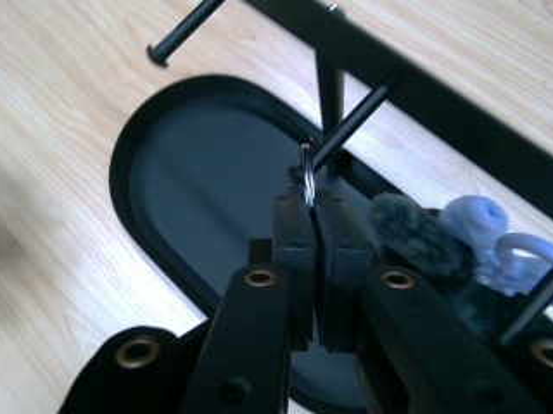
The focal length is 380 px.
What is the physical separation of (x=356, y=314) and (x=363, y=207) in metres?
0.214

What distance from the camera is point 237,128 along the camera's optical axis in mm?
316

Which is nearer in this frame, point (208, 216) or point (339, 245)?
point (339, 245)

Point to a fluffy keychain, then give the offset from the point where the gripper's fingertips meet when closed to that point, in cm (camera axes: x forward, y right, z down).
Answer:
(444,237), offset (2.2, 5.2, 0.4)

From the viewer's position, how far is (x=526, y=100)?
0.289 meters

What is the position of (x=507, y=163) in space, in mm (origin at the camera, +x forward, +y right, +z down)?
(100, 62, -12)

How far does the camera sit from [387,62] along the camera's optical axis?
4.14 inches

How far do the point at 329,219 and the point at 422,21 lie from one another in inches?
11.84

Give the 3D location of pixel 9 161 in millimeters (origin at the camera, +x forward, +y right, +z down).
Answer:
(347, -249, -43)

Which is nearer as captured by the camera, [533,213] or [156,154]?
[533,213]

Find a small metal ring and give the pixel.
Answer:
(306, 176)

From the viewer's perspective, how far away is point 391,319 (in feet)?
0.202

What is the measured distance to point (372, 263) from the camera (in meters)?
0.078

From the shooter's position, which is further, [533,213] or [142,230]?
[142,230]

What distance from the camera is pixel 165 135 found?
325mm

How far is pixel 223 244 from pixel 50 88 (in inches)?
9.27

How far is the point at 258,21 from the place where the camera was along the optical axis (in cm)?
34.1

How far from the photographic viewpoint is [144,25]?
1.178 ft

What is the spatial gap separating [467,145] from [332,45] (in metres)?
0.051
